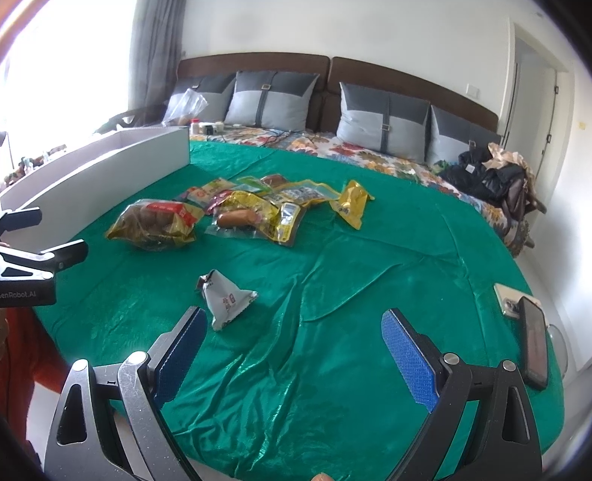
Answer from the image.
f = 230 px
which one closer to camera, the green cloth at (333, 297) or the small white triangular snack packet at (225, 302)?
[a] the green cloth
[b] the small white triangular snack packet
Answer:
[b] the small white triangular snack packet
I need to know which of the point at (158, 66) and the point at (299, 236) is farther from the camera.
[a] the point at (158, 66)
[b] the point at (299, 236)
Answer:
[a] the point at (158, 66)
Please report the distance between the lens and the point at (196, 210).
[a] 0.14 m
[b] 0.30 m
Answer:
[b] 0.30 m
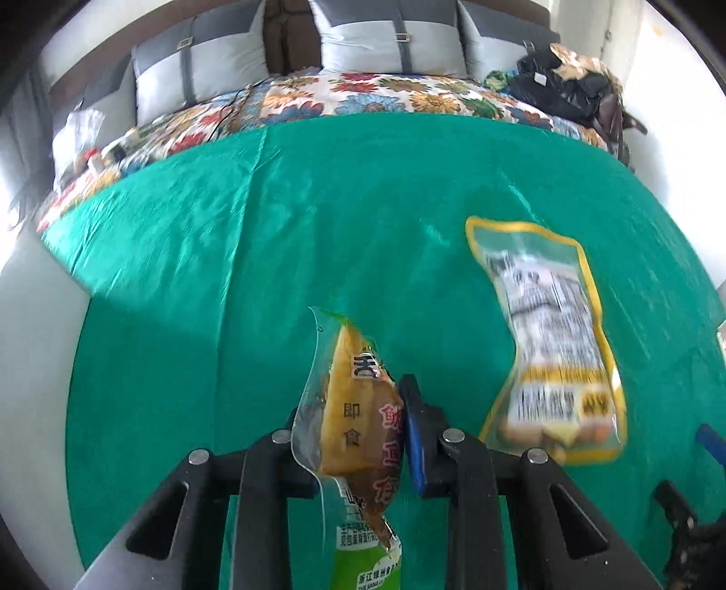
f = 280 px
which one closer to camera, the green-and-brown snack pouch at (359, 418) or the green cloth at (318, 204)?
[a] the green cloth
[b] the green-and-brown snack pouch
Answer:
[b] the green-and-brown snack pouch
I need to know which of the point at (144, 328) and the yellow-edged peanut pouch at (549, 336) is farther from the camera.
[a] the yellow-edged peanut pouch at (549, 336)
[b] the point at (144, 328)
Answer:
[b] the point at (144, 328)
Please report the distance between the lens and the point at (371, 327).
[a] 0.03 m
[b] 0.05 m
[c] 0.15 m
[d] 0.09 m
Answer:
[c] 0.15 m
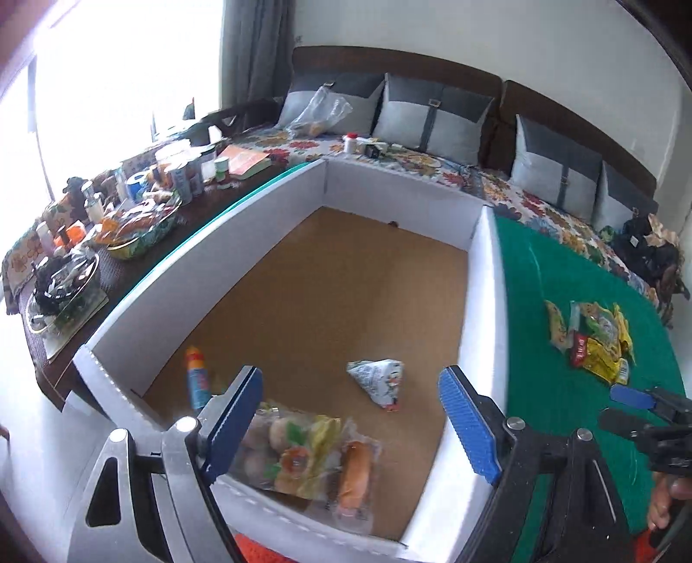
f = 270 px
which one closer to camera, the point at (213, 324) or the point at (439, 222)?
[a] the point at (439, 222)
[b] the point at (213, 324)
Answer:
[b] the point at (213, 324)
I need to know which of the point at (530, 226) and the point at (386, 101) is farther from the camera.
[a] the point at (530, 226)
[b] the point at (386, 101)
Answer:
[b] the point at (386, 101)
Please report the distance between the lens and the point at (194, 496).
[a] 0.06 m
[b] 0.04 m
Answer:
[b] 0.04 m
